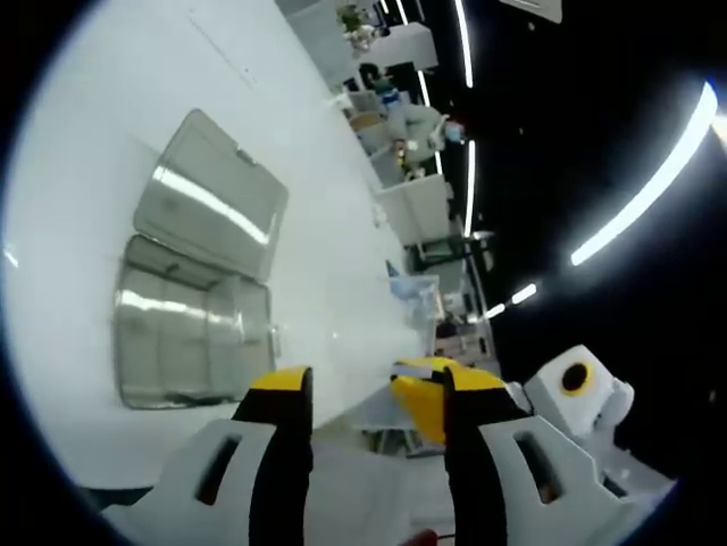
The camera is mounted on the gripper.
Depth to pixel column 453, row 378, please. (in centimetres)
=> 9.1
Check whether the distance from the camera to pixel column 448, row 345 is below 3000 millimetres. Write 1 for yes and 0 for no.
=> 0
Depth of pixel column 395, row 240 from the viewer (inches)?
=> 61.5
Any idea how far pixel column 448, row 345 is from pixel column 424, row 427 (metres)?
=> 5.639
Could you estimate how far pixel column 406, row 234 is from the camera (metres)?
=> 1.640
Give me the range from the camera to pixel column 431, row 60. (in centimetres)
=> 382.2
